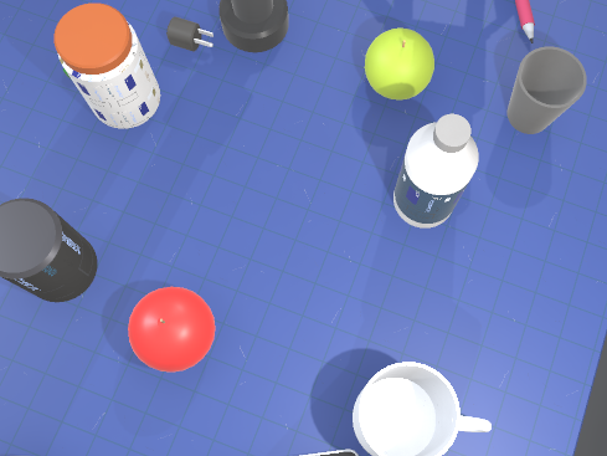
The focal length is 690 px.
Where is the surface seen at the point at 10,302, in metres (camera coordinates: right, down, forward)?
(-0.296, 0.076, 0.710)

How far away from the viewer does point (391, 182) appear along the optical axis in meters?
0.742

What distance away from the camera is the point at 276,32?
2.519ft

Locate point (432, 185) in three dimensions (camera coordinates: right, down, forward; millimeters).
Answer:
(116, -38, 615)

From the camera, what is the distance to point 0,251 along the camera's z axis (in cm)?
61.2

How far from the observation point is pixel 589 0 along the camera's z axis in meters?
0.806

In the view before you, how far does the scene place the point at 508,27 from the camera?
797 millimetres

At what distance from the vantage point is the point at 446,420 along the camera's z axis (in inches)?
23.90

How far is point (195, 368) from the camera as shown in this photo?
0.686 meters

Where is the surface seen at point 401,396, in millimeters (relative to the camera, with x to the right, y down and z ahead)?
(97, 166, 669)

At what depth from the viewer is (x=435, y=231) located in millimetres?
724

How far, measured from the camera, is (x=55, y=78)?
0.787 m
